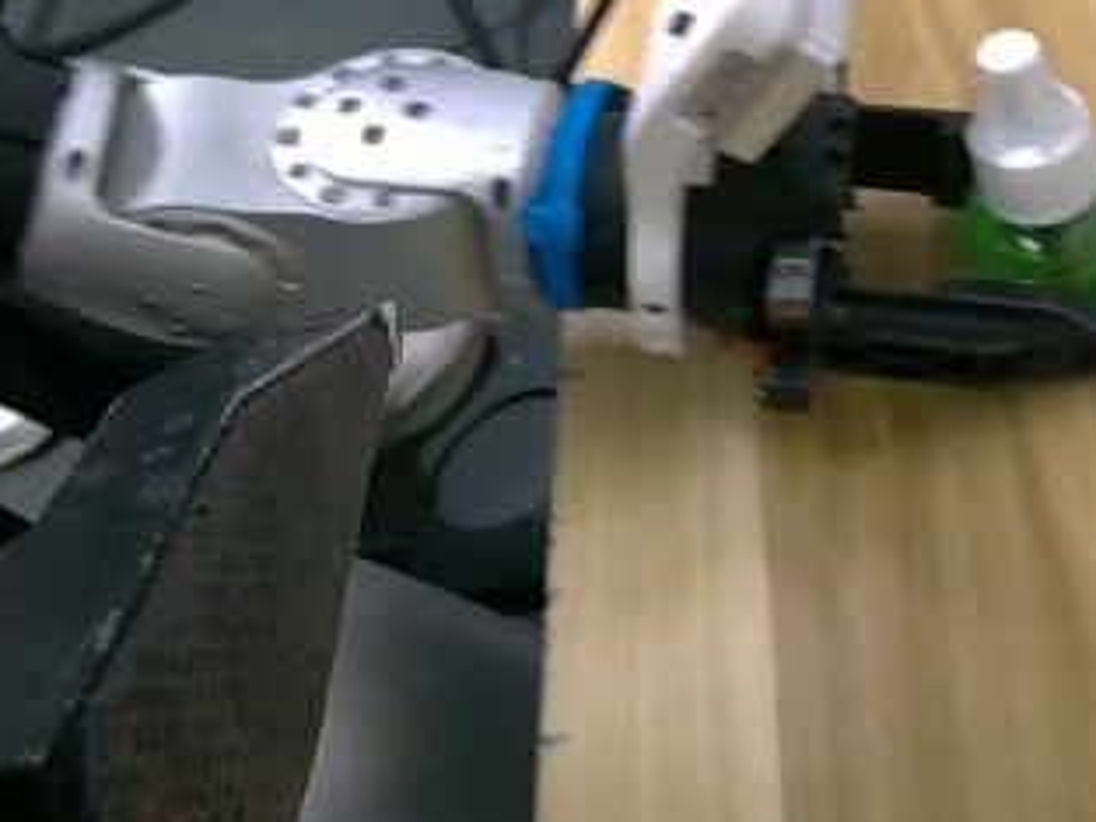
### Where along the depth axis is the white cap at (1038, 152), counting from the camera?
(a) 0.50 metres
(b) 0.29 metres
b

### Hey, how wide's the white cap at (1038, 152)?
0.03 metres

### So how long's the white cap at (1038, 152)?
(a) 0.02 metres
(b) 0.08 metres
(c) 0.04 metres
c

